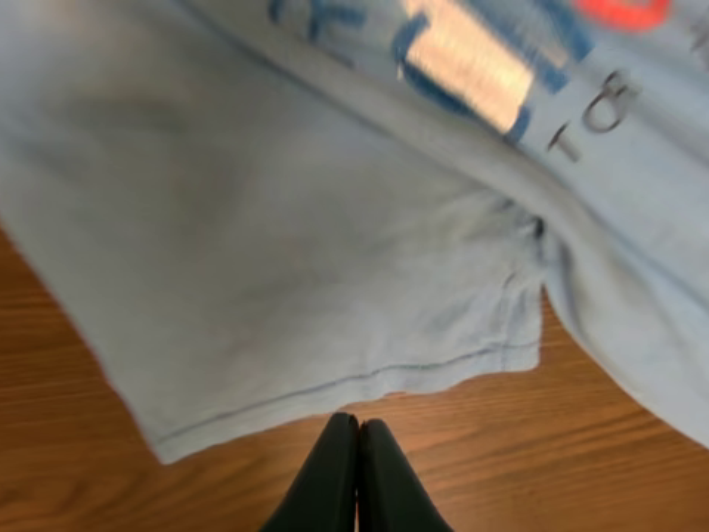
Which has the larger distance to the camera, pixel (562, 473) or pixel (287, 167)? pixel (562, 473)
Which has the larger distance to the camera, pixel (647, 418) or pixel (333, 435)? pixel (647, 418)
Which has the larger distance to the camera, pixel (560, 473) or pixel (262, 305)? pixel (560, 473)
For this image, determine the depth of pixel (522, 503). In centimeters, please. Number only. 28.4
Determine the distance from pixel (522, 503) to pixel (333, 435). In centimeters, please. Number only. 25.3
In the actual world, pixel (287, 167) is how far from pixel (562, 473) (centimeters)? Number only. 23.4
